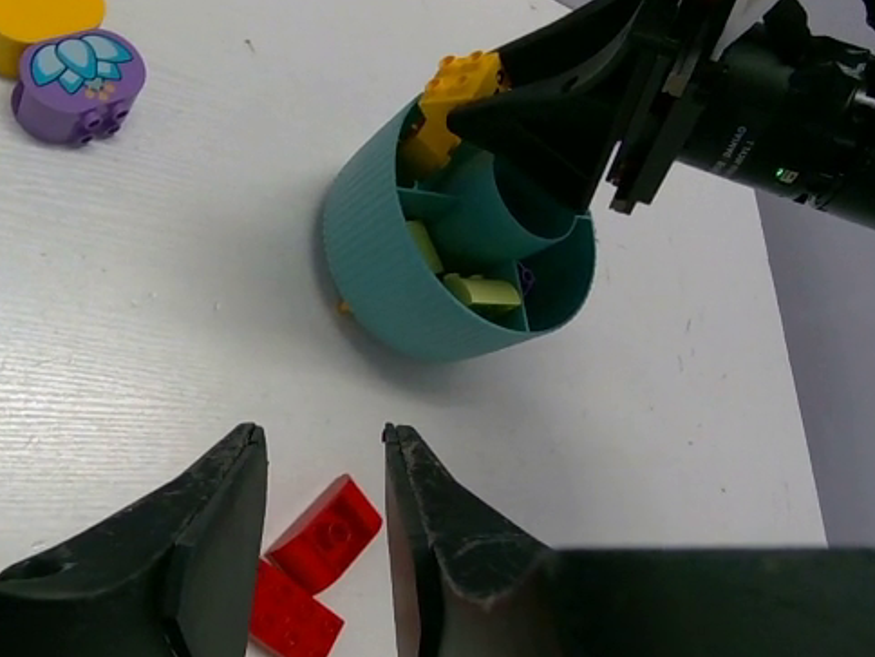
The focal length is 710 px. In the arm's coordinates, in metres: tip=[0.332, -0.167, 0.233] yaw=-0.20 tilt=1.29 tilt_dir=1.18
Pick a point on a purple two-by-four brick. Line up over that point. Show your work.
Purple two-by-four brick: at (80, 80)
Where the gripper would land: (74, 531)
Error right in the image ≈ -0.035 m
Error up in the image ≈ 0.208 m
Image right, in the arm's axes = (cos(yaw), sin(yaw)) = (cos(-0.20), sin(-0.20)) = (0.980, -0.199)
Image up, in the arm's axes = (-sin(yaw), cos(yaw)) = (0.199, 0.980)
Move = error right × image right + error up × image up = -0.035 × (0.980, -0.199) + 0.208 × (0.199, 0.980) = (0.007, 0.211) m
New position = tip + move = (0.332, -0.167) + (0.007, 0.211) = (0.339, 0.044) m
Distance to move = √(0.007² + 0.211²) = 0.211 m
Lined up before the move (within 0.02 m)? 0.211 ≥ 0.02, so no
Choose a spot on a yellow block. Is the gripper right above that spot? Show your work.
Yellow block: at (31, 4)
Where the gripper would land: (74, 531)
Error right in the image ≈ -0.063 m
Error up in the image ≈ 0.240 m
Image right, in the arm's axes = (cos(yaw), sin(yaw)) = (cos(-0.20), sin(-0.20)) = (0.980, -0.199)
Image up, in the arm's axes = (-sin(yaw), cos(yaw)) = (0.199, 0.980)
Move = error right × image right + error up × image up = -0.063 × (0.980, -0.199) + 0.240 × (0.199, 0.980) = (-0.014, 0.248) m
New position = tip + move = (0.332, -0.167) + (-0.014, 0.248) = (0.318, 0.081) m
Distance to move = √((-0.014)² + 0.248²) = 0.248 m
Lined up (within 0.02 m)? 0.248 ≥ 0.02, so no
